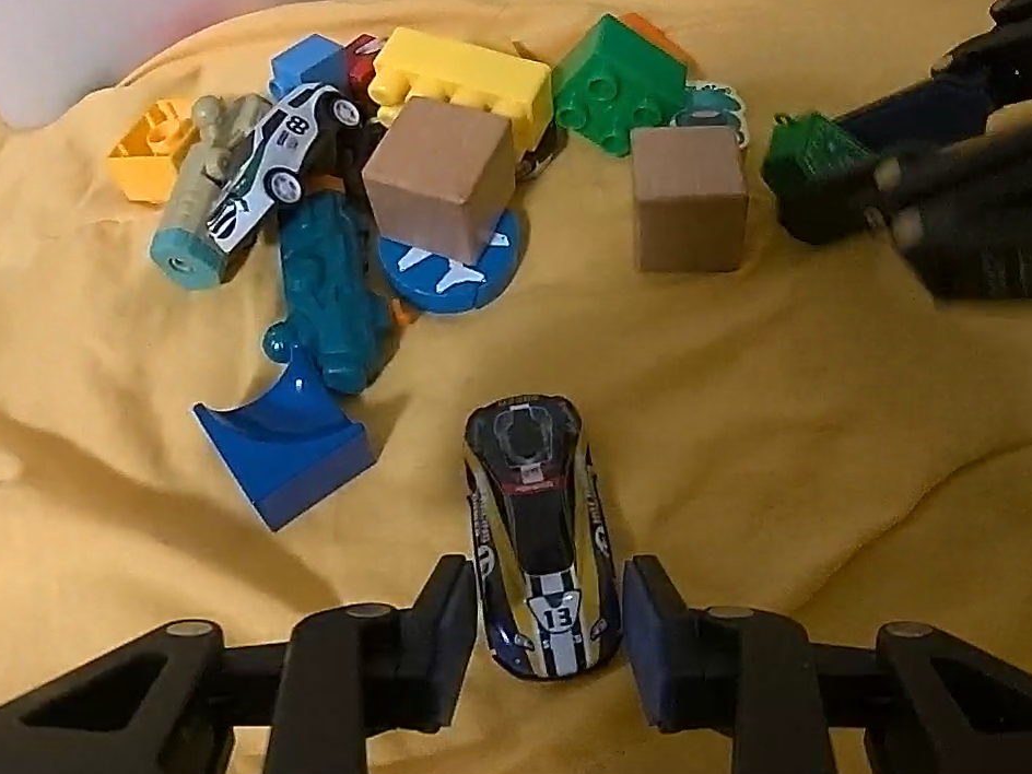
Input: In the image, is the yellow cloth at (x=3, y=402) up or down from the brown cube at (x=689, y=197)?
Output: down
Input: Does the yellow cloth at (x=3, y=402) have to shift right or left so it's in the horizontal middle of the photo?
Output: right
Input: Does the brown cube at (x=689, y=197) have a width smaller than 0.01 m?
Output: no
Input: Seen from the wrist camera, is moving the brown cube at (x=689, y=197) toward the yellow cloth at (x=3, y=402) a move to the right or to the left?
Output: left
